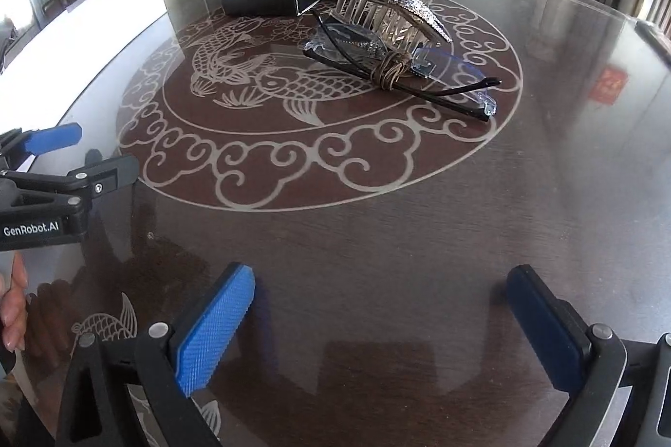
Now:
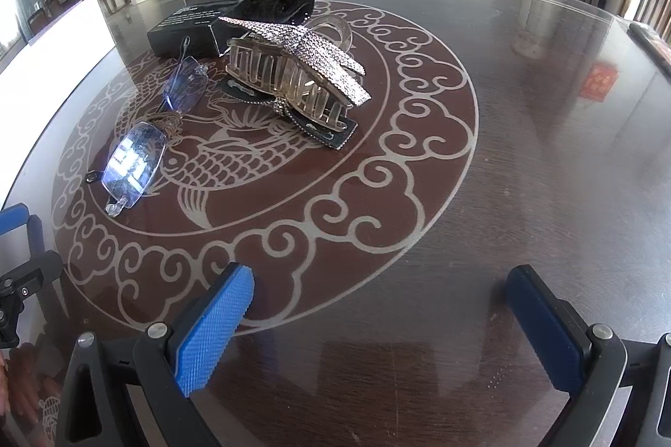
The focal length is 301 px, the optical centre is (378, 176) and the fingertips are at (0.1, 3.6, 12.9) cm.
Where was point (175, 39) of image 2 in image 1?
out of view
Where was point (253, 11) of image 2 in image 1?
out of view
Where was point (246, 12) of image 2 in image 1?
out of view
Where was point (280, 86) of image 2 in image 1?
[377, 31]
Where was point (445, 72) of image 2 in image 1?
[492, 39]
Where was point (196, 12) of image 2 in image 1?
out of view
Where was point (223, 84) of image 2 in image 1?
[323, 28]
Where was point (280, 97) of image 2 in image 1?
[375, 39]
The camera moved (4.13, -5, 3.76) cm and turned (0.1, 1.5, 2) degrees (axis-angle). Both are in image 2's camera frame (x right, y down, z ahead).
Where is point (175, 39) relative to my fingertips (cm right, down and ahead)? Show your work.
Match in image 1: out of view, so can't triangulate
Depth by eye ~ 19.8 cm
Right of the camera ~ -17.8 cm
Down from the camera ~ -12.1 cm
Offset = (right, down, depth) - fingertips = (-17.8, -12.1, 19.8) - (0.1, 3.6, 12.9) = (-17.9, -15.7, 6.9) cm
Is that point where the fingertips would close? no
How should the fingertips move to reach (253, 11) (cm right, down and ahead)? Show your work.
Match in image 1: out of view, so can't triangulate
Depth by eye ~ 20.3 cm
Right of the camera ~ -10.2 cm
Down from the camera ~ -13.5 cm
Offset = (right, down, depth) - fingertips = (-10.2, -13.5, 20.3) - (0.1, 3.6, 12.9) = (-10.3, -17.1, 7.4) cm
Is that point where the fingertips would close? no
